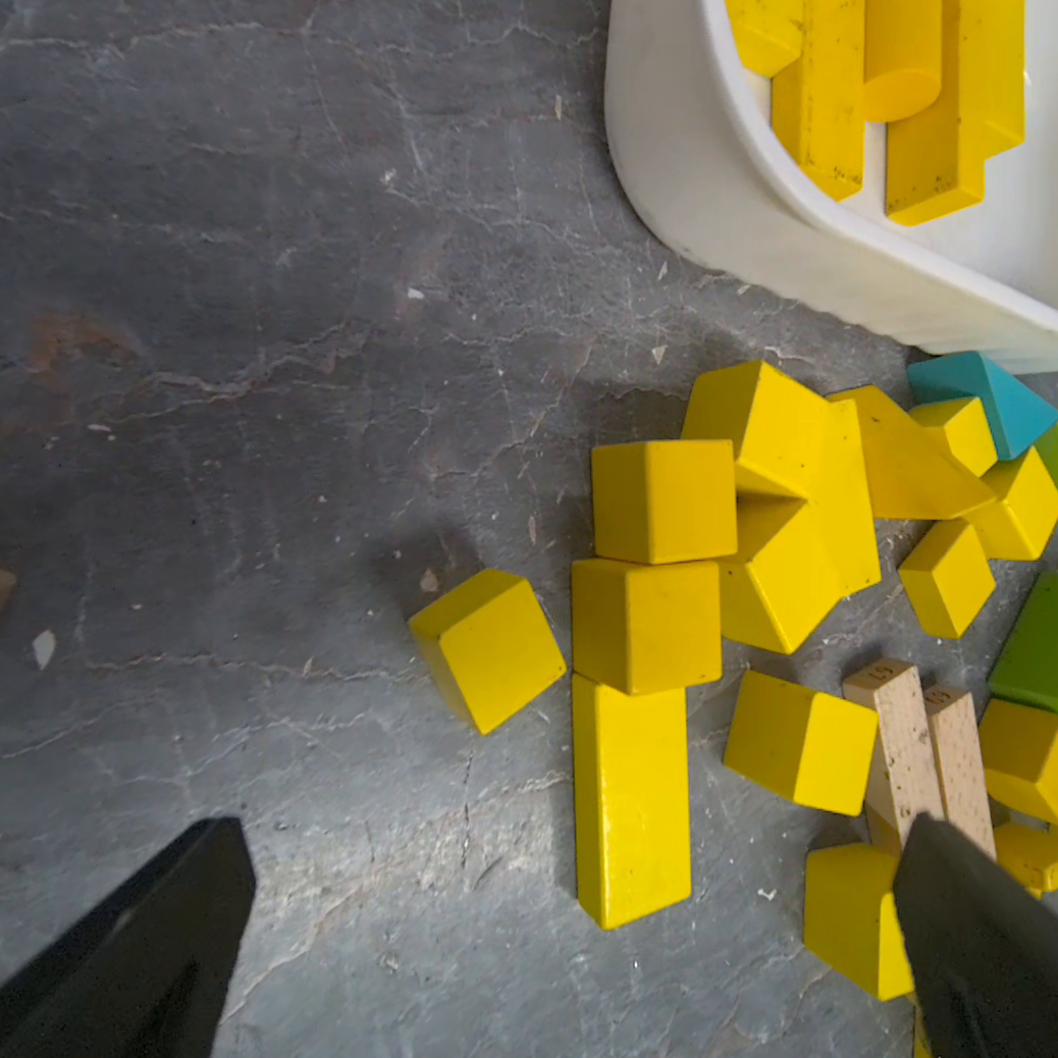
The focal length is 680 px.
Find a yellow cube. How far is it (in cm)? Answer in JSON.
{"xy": [798, 736], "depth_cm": 19.8}
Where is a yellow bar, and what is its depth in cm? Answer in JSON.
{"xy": [818, 87], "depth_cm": 22.2}
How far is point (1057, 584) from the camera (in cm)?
29.7
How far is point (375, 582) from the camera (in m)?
0.168
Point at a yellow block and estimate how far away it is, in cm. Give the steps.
Location: (629, 732)
Endpoints: (575, 803), (688, 799)
Size in pixels = sqrt((688 - 575)^2 + (803 - 799)^2) = 113 px
Real size ≈ 3.2 cm
Depth = focal length * real size / size in pixels = 680 * 3.2 / 113 = 19.3 cm
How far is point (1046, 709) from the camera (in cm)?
27.0
